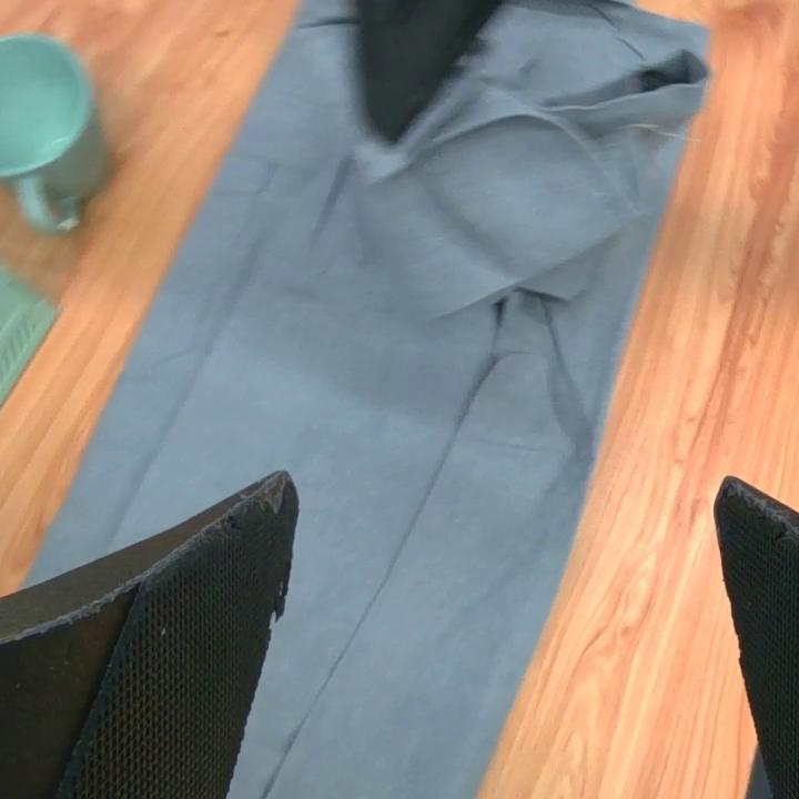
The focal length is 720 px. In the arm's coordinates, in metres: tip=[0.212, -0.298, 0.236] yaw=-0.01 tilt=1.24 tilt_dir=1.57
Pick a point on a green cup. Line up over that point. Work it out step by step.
Green cup: at (16, 131)
Where the gripper would land: (518, 605)
Error right in the picture ≈ -0.304 m
Error up in the picture ≈ 0.268 m
Picture right, in the arm's axes = (cos(yaw), sin(yaw)) = (cos(-0.01), sin(-0.01)) = (1.000, -0.010)
Picture up, in the arm's axes = (-sin(yaw), cos(yaw)) = (0.010, 1.000)
Move = error right · picture right + error up · picture up = -0.304 · (1.000, -0.010) + 0.268 · (0.010, 1.000) = (-0.301, 0.271) m
Goal = tip + move = (0.212, -0.298) + (-0.301, 0.271) = (-0.089, -0.027) m
Length of the move = √((-0.301)² + 0.271²) = 0.405 m
Lined up before moving (within 0.02 m)? 0.405 ≥ 0.02, so no
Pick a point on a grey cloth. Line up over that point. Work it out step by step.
Grey cloth: at (376, 351)
Where the gripper would land: (518, 605)
Error right in the picture ≈ -0.079 m
Error up in the picture ≈ 0.133 m
Picture right, in the arm's axes = (cos(yaw), sin(yaw)) = (cos(-0.01), sin(-0.01)) = (1.000, -0.010)
Picture up, in the arm's axes = (-sin(yaw), cos(yaw)) = (0.010, 1.000)
Move = error right · picture right + error up · picture up = -0.079 · (1.000, -0.010) + 0.133 · (0.010, 1.000) = (-0.078, 0.134) m
Goal = tip + move = (0.212, -0.298) + (-0.078, 0.134) = (0.134, -0.164) m
Length of the move = √((-0.078)² + 0.134²) = 0.155 m
Lined up before moving (within 0.02 m)? 0.155 ≥ 0.02, so no
